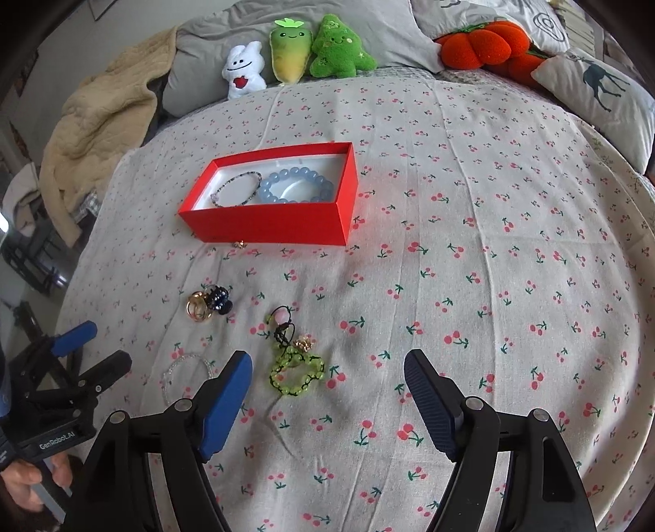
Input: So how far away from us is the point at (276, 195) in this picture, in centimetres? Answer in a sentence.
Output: The camera is separated from the point at (276, 195) by 23.4 centimetres.
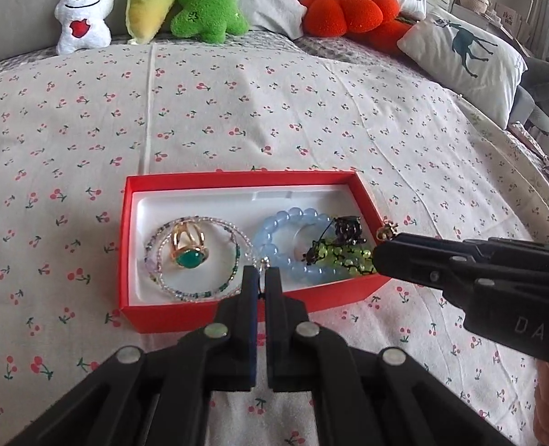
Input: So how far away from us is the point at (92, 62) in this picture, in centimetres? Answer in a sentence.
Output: The camera is separated from the point at (92, 62) by 27.7 centimetres.
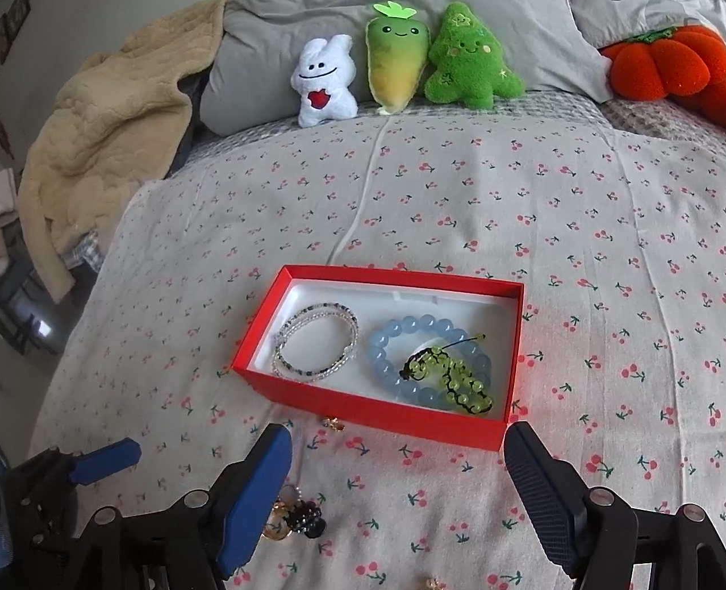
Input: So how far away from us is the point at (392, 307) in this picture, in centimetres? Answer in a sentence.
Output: The camera is separated from the point at (392, 307) by 23.9 centimetres.
